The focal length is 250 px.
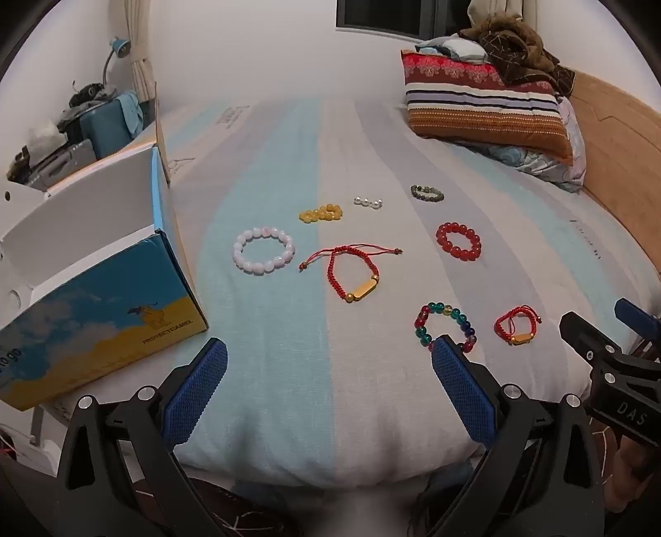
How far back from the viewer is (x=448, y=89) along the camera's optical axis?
26.37 inches

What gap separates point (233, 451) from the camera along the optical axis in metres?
0.15

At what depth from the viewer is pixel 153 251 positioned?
0.14m

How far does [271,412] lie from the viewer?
0.565ft

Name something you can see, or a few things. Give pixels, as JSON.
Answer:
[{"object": "dark green bead bracelet", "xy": [426, 193]}, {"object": "pale pink bead bracelet", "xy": [265, 251]}, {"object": "open blue-and-yellow cardboard box", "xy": [103, 289]}, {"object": "red bead bracelet", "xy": [459, 240]}, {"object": "yellow bead bracelet", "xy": [321, 214]}, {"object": "short white pearl strand", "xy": [368, 201]}]

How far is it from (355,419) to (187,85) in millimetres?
1499

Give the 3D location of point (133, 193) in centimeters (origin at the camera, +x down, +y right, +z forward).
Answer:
(-11.2, -27.8, 27.1)

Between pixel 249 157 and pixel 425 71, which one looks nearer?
pixel 249 157

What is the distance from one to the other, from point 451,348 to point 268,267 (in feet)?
0.69

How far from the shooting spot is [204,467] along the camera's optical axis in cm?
14.2

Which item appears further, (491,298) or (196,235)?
(196,235)

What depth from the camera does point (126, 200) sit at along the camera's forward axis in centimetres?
27.0

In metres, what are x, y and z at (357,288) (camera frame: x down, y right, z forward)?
(0.017, 0.029, 0.257)

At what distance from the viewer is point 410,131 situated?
803mm

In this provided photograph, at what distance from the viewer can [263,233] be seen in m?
0.30

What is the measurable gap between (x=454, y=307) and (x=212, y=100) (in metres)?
1.38

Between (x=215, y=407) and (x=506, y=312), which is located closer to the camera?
(x=215, y=407)

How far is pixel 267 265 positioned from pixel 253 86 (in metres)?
1.19
